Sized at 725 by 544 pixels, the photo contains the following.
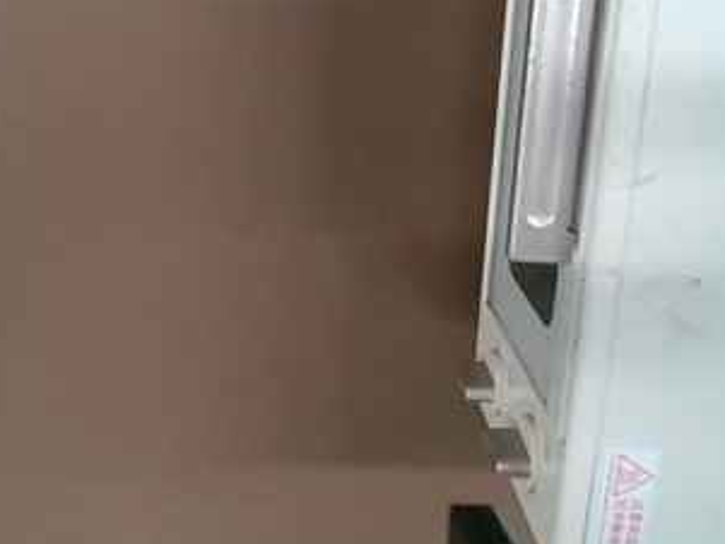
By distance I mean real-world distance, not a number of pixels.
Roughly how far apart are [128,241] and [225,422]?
0.14 metres

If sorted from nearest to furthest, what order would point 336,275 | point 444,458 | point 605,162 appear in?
point 605,162, point 336,275, point 444,458

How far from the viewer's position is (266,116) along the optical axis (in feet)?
1.83

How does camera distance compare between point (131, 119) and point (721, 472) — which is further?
point (131, 119)

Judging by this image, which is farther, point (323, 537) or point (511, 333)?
point (323, 537)

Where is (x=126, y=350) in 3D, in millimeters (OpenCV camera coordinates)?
(-155, 51, 603)

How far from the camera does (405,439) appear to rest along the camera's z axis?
0.65 m

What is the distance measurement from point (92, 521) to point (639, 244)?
437 mm

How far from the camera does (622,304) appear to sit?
1.295ft

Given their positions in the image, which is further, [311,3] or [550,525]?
[311,3]

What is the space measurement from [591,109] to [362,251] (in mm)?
246

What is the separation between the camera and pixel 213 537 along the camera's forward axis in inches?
26.03

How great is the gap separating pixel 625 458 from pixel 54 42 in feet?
1.24

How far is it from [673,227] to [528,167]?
6.1 centimetres

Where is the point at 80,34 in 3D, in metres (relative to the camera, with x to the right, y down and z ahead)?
(-0.167, -0.141, 0.527)

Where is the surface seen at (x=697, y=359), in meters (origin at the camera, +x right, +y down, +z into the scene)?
(0.137, 0.035, 0.407)

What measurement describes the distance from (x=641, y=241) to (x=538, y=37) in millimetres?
92

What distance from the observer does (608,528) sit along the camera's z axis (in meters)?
0.43

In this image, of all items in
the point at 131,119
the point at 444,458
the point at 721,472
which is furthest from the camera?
the point at 444,458

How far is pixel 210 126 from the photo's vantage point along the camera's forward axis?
1.825 ft

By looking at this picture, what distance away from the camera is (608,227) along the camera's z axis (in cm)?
38.3

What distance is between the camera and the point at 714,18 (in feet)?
1.17

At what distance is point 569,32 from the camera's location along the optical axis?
36.7cm
